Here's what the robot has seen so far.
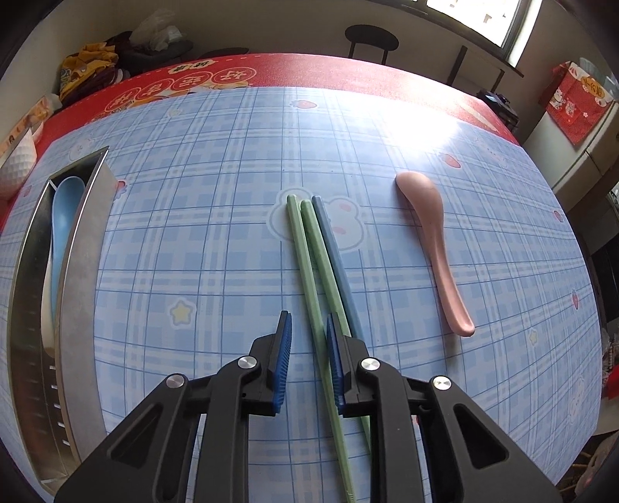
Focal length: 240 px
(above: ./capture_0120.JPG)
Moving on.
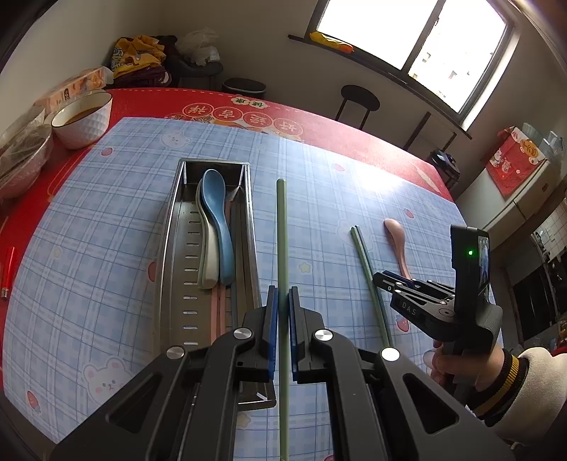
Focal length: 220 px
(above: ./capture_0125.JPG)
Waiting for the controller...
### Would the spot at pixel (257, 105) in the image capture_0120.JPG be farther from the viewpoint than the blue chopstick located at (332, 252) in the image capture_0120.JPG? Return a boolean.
true

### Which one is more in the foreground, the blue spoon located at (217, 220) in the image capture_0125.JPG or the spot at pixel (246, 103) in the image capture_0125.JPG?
The blue spoon located at (217, 220) in the image capture_0125.JPG is nearer.

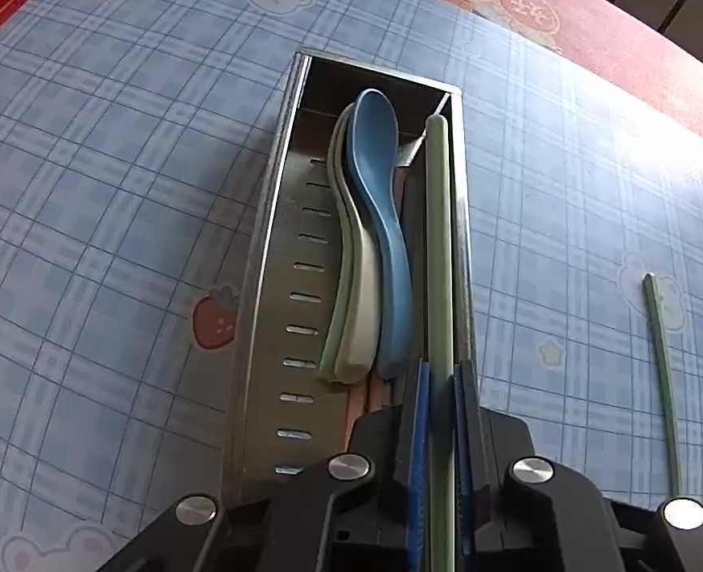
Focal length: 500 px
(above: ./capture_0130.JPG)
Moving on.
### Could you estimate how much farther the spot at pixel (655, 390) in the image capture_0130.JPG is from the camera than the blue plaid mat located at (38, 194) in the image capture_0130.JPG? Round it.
The gap is 4 centimeters.

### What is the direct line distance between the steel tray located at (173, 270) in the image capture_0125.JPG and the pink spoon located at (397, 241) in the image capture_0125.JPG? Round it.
approx 33 centimeters

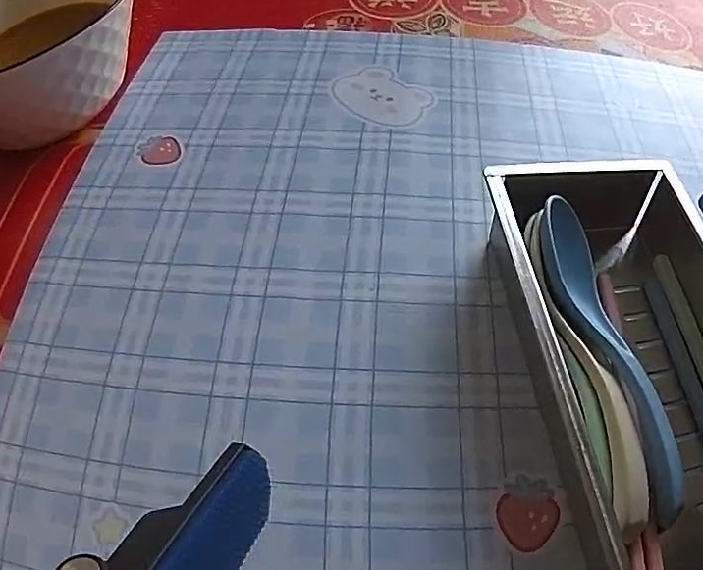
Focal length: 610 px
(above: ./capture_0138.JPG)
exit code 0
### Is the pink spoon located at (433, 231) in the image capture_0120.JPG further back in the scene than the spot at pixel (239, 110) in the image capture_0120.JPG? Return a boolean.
false

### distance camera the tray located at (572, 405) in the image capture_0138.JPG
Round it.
Roughly 19 centimeters from the viewpoint.

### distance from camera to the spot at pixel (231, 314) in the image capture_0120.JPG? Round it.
Its depth is about 13 centimeters.

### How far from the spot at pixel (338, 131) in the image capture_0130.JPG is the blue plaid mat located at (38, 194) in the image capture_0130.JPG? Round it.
Roughly 16 centimeters.

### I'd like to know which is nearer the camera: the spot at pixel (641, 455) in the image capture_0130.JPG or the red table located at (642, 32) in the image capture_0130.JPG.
The spot at pixel (641, 455) in the image capture_0130.JPG is nearer the lens.

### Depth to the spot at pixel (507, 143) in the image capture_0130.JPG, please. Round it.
About 32 centimeters.

